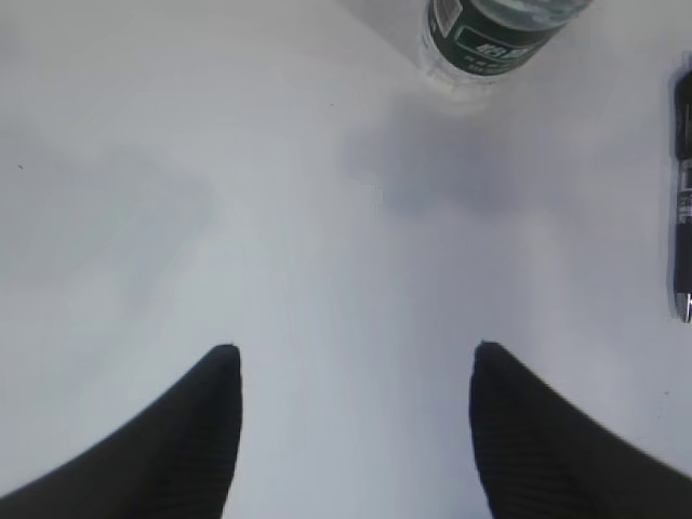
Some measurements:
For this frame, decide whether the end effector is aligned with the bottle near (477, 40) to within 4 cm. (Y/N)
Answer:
N
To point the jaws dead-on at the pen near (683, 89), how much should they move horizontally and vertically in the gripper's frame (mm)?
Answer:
right by 174 mm / up by 47 mm
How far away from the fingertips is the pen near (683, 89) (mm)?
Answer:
262 mm
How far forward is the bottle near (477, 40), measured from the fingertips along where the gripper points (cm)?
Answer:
13 cm
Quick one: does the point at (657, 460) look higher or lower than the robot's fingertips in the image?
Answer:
lower
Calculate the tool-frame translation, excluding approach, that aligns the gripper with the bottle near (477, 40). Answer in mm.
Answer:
right by 51 mm / up by 71 mm
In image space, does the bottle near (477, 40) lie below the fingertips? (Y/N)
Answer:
N
